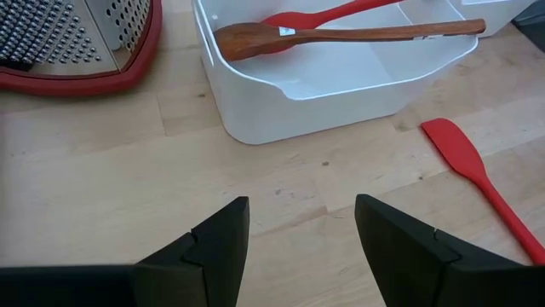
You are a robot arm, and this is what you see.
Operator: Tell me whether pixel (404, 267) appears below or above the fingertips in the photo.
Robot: below
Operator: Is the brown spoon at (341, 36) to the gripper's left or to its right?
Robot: right
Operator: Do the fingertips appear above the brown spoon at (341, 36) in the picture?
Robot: no
